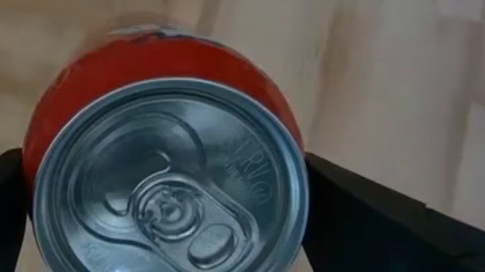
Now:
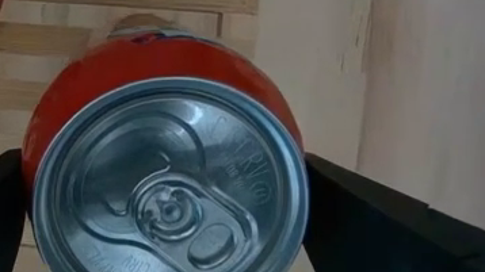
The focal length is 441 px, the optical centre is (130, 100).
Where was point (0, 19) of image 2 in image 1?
out of view
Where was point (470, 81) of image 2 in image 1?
[412, 101]
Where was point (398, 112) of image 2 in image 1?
[346, 118]
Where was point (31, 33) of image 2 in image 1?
out of view
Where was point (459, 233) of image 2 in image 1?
on the gripper
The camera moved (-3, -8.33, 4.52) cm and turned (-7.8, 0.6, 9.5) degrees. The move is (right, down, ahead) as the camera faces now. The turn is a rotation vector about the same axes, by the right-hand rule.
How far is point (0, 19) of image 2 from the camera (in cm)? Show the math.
Match in image 1: out of view, so can't triangulate
Depth by eye ~ 21.2 cm
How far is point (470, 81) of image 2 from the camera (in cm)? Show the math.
Match in image 1: (412, 101)
Lens distortion: too large to triangulate
Depth by eye ~ 36.3 cm
